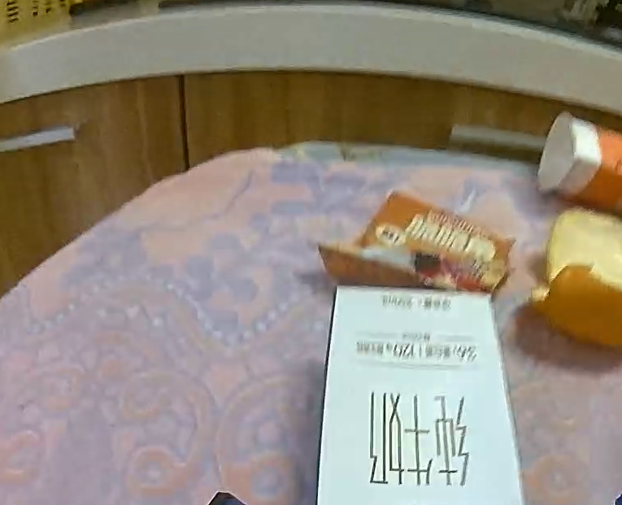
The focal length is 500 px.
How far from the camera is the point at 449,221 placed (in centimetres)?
26.3

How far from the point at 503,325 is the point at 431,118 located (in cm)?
24.0

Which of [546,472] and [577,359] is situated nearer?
[546,472]

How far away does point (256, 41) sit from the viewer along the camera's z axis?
1.221 feet

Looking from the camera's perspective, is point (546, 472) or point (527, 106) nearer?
point (546, 472)

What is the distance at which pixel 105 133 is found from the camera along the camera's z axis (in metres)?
0.43

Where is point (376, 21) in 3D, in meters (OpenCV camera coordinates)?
(0.039, -0.178, 0.353)

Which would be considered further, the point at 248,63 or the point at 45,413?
the point at 248,63

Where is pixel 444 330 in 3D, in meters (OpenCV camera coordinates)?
(0.042, 0.025, 0.153)

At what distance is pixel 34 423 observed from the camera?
6.79 inches

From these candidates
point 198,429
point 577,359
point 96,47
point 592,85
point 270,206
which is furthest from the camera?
point 96,47

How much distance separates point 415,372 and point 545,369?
8.4 cm

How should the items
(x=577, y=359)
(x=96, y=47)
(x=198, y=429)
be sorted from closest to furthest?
(x=198, y=429), (x=577, y=359), (x=96, y=47)

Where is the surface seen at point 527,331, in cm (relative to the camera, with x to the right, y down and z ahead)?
(9.7, 3.4, 20.8)

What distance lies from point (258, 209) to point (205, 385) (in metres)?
0.13

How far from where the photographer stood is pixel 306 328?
21.1cm

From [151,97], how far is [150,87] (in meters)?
0.01

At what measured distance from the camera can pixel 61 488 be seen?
0.489 feet

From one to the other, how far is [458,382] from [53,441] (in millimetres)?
151

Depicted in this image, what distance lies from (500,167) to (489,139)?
5.8 centimetres

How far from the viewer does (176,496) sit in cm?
14.8

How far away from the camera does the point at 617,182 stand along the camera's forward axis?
25.9cm

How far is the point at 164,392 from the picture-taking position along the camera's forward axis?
7.25 inches
